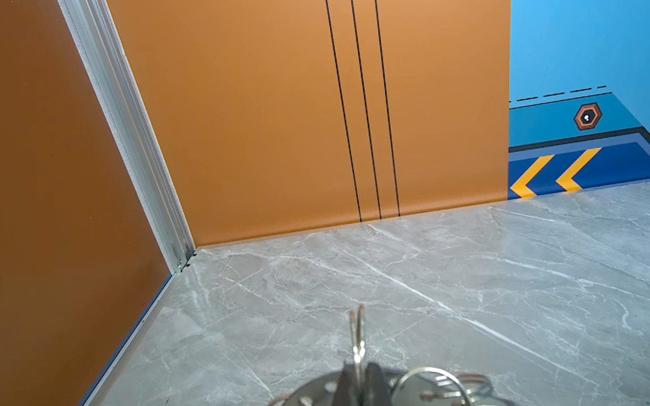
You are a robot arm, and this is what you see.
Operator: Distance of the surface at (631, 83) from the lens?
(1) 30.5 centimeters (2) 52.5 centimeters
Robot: 2
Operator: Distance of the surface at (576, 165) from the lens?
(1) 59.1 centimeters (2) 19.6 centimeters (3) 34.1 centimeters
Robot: 1
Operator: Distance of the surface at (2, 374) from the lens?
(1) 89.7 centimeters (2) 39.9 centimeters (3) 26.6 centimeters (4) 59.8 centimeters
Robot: 2
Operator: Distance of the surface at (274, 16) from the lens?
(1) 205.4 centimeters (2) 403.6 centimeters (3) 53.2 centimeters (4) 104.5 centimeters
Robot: 3
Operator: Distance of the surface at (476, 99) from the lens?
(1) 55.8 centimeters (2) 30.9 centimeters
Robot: 1
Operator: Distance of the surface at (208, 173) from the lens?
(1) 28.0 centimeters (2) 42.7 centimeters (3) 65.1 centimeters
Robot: 3
